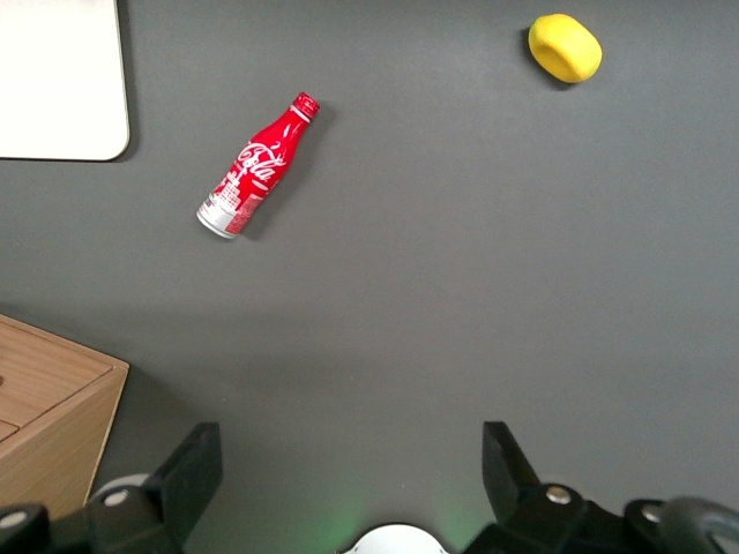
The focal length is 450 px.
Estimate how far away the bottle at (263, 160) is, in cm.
50.5
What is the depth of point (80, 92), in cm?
52.1
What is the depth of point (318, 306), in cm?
57.8
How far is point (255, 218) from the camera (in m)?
0.55
